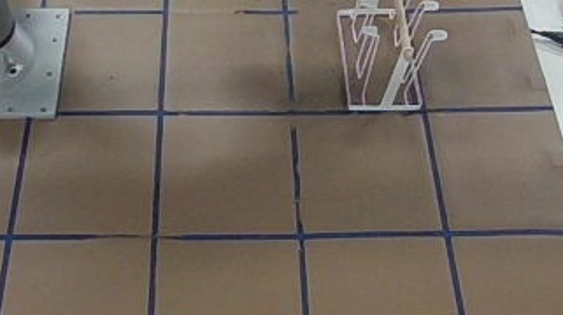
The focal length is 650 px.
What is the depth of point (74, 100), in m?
1.196
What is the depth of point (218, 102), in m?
1.190
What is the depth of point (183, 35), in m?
1.267
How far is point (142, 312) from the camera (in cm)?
100.2
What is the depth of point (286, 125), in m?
1.164
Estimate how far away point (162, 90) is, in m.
1.205
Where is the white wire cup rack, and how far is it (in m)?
(377, 44), 1.081 m
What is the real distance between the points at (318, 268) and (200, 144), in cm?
29.9
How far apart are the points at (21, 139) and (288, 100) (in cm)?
48.6
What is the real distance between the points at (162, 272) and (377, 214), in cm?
36.9
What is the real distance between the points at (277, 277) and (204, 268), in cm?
11.8
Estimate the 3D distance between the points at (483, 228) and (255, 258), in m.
0.378
